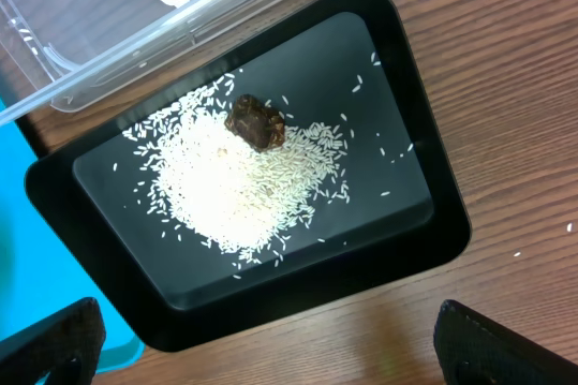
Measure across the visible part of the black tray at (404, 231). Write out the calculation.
Physical size ≈ 19.4 cm
Edges: (200, 68), (285, 314)
Size in the image = √((285 − 200)² + (314 − 68)²) = 260 px
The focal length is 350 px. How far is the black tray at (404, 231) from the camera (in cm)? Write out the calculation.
Distance from the camera = focal length × physical size ÷ size in the image = 350 × 19.4 ÷ 260 = 26.1 cm
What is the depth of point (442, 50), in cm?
22.5
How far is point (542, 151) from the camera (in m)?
0.243
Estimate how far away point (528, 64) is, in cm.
22.3
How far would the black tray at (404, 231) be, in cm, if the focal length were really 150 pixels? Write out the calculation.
Distance from the camera = focal length × physical size ÷ size in the image = 150 × 19.4 ÷ 260 = 11.2 cm
